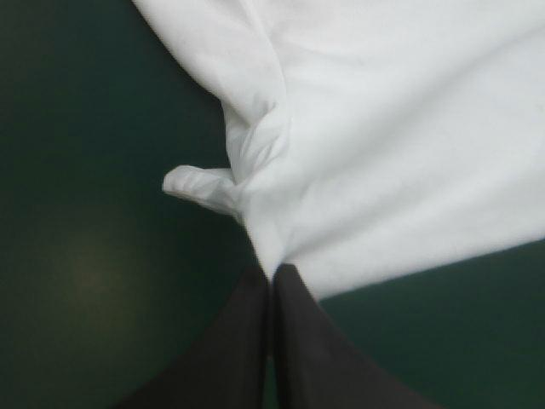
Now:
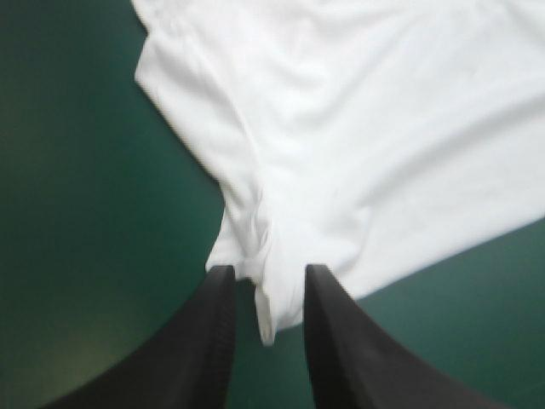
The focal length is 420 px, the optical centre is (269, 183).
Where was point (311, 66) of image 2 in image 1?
[394, 41]
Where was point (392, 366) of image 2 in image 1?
on the gripper
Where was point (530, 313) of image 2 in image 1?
out of view
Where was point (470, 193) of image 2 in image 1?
out of view
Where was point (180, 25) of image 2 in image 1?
out of view
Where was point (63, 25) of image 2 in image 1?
out of view
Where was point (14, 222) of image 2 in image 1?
out of view
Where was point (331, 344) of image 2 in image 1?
on the gripper
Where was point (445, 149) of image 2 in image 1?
out of view
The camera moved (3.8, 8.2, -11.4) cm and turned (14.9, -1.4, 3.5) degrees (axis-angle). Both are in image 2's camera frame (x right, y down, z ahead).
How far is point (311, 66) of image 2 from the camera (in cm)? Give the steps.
In image 1: (394, 41)
Lens distortion: small
Without the rotation = (394, 41) rotated by (-14.9, 1.4, -3.5) degrees = (393, 147)
Shift in x = 393 - 311 = 82 px
Pixels from centre = 393 - 269 = 124 px
Depth = (focal length * move right - pixels from centre * move ahead) / shift = (420 * 3.8 - 124 * (-11.4)) / 82 = (1596 - (-1413.6)) / 82 = 3009.6 / 82 = 36.7 cm
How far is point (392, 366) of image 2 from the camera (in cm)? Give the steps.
In image 1: it moves with the camera, so can't triangulate
Depth by eye ≈ 7.0 cm
